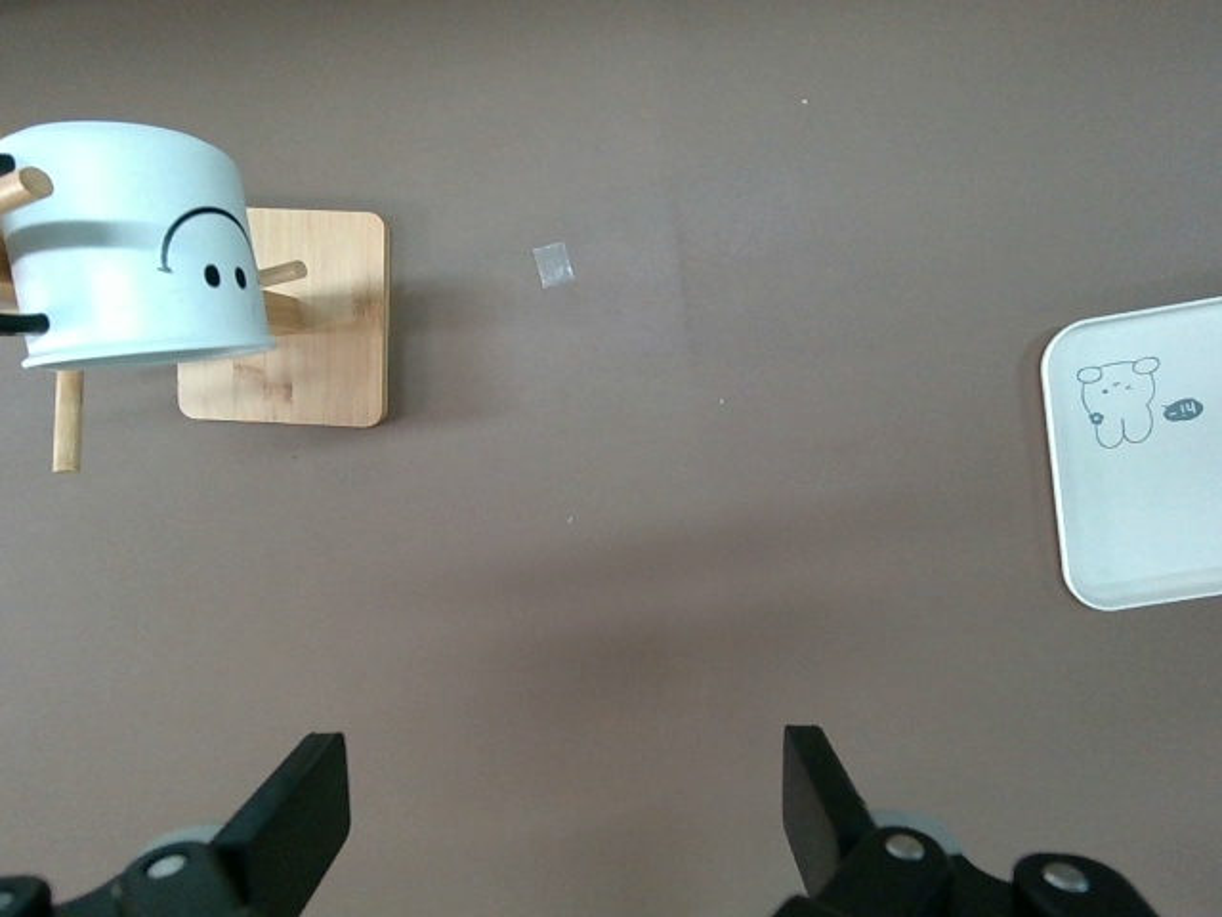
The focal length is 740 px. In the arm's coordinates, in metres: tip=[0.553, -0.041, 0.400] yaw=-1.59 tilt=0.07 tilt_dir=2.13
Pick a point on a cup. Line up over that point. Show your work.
Cup: at (134, 249)
Going straight down, the gripper lands at: (633, 481)
Offset right in the image ≈ -0.179 m
Offset up in the image ≈ 0.134 m
Image right, in the arm's axes = (cos(yaw), sin(yaw)) = (cos(-1.59), sin(-1.59)) = (-0.019, -1.000)
Image up, in the arm's axes = (-sin(yaw), cos(yaw)) = (1.000, -0.019)
Move = offset right × image right + offset up × image up = -0.179 × (-0.019, -1.000) + 0.134 × (1.000, -0.019) = (0.137, 0.176) m
Goal = tip + move = (0.553, -0.041) + (0.137, 0.176) = (0.690, 0.135) m
Length of the move = √(0.137² + 0.176²) = 0.223 m
Already lined up (within 0.02 m)? 0.223 ≥ 0.02, so no
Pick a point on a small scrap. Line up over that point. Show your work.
Small scrap: at (552, 266)
Going straight down, the gripper lands at: (633, 481)
Offset right in the image ≈ -0.058 m
Offset up in the image ≈ 0.163 m
Image right, in the arm's axes = (cos(yaw), sin(yaw)) = (cos(-1.59), sin(-1.59)) = (-0.019, -1.000)
Image up, in the arm's axes = (-sin(yaw), cos(yaw)) = (1.000, -0.019)
Move = offset right × image right + offset up × image up = -0.058 × (-0.019, -1.000) + 0.163 × (1.000, -0.019) = (0.164, 0.055) m
Goal = tip + move = (0.553, -0.041) + (0.164, 0.055) = (0.717, 0.014) m
Length of the move = √(0.164² + 0.055²) = 0.173 m
Already lined up (within 0.02 m)? 0.173 ≥ 0.02, so no
